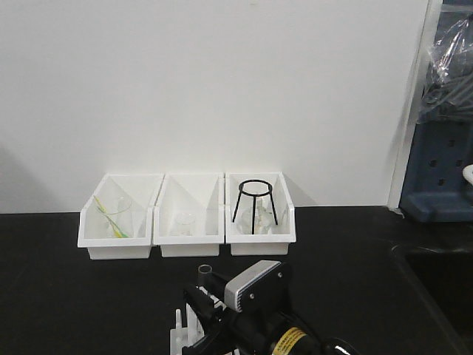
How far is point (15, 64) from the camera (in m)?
0.842
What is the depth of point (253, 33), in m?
0.840
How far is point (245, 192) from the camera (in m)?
0.981
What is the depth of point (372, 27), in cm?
85.0
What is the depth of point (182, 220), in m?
0.944
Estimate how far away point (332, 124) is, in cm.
93.6
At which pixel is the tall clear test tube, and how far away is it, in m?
(205, 275), 0.472 m
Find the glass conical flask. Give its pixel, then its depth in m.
(263, 222), 0.910 m
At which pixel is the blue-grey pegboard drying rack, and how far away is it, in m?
(434, 190), 0.996 m
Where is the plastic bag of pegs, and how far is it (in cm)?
(448, 86), 82.1 cm
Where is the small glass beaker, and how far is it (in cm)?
(185, 222), 94.2 cm
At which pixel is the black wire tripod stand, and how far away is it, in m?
(269, 192), 0.988 m
